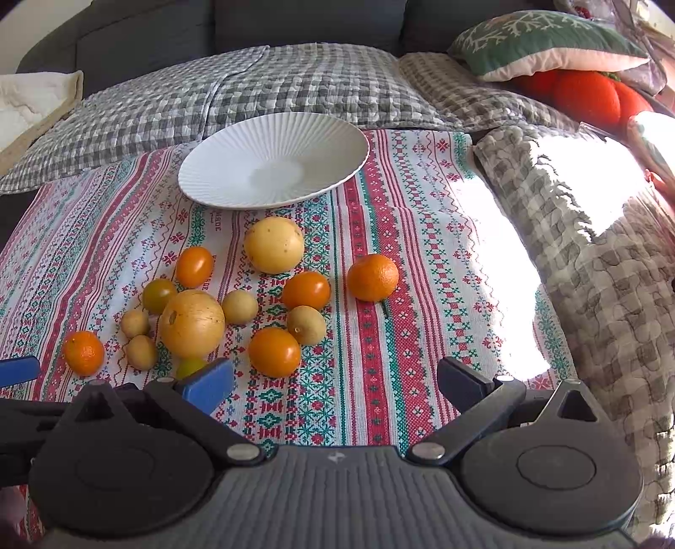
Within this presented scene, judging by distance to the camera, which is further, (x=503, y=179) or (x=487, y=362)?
(x=503, y=179)

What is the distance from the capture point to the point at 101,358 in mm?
198

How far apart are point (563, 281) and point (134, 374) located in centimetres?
38.1

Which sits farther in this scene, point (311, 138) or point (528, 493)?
point (311, 138)

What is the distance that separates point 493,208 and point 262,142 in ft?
0.952

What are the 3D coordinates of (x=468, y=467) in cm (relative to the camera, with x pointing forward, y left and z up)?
(4.9, -2.5, -3.4)

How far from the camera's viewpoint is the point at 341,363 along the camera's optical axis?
0.692 ft

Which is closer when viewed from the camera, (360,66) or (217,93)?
(217,93)

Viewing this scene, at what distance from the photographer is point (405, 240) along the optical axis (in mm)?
277

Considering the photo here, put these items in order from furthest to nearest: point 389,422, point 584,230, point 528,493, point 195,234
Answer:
point 195,234 > point 584,230 > point 389,422 > point 528,493

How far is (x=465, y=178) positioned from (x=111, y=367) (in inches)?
16.35

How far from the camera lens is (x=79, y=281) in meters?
0.265

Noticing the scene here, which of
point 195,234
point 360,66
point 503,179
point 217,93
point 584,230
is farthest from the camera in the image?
point 360,66

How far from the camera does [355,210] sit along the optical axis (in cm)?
29.1

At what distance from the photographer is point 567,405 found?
6.8 cm

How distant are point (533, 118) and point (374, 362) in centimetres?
45.1

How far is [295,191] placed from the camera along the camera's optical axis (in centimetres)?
32.1

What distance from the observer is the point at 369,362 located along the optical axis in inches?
8.28

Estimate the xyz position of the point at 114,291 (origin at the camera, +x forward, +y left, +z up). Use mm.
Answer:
(246, 209, -4)

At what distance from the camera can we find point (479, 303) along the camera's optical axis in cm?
23.0

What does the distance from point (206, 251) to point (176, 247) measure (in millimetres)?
58

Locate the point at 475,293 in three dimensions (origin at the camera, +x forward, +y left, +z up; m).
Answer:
(0.237, -0.114, -0.006)

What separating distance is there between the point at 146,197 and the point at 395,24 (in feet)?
2.579
